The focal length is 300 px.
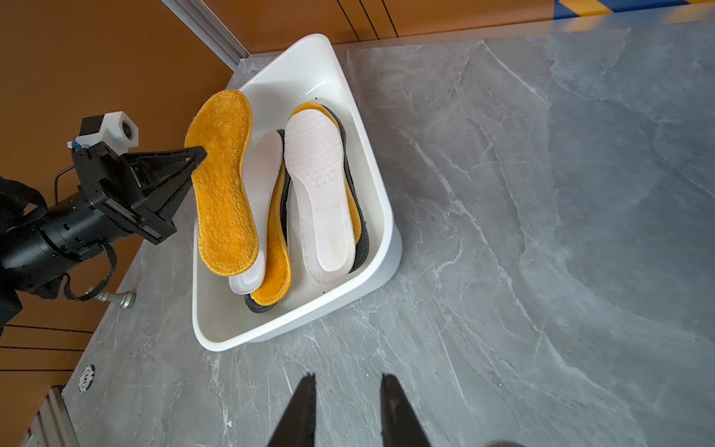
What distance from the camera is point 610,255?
0.241m

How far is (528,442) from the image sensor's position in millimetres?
225

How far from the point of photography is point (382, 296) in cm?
31.5

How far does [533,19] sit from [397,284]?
1.095ft

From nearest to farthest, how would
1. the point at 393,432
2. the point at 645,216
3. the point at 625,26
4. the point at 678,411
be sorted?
the point at 393,432, the point at 678,411, the point at 645,216, the point at 625,26

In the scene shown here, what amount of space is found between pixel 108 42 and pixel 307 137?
429mm

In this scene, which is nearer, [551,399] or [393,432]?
[393,432]

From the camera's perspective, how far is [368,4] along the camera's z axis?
435 millimetres

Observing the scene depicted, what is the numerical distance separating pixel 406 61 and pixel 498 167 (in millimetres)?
204

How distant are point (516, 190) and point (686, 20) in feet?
0.645

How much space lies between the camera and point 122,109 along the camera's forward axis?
54.4 cm

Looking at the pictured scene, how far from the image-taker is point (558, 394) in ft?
0.745

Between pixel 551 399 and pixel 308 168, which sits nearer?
pixel 551 399

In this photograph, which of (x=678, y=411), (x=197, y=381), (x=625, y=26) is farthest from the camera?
(x=197, y=381)

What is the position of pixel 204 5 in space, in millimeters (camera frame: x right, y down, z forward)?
(-304, -404, 585)

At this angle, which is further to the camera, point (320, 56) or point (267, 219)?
point (320, 56)

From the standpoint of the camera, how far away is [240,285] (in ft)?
1.149

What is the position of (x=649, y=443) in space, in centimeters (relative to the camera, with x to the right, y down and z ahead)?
(18.5, 12.9, 19.9)

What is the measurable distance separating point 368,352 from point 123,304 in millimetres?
476

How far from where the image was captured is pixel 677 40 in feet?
0.886

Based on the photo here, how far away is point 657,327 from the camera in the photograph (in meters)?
0.215

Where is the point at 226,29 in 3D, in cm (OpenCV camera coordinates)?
(-27.9, -38.5, 63.1)

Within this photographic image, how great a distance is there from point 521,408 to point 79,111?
0.724 meters
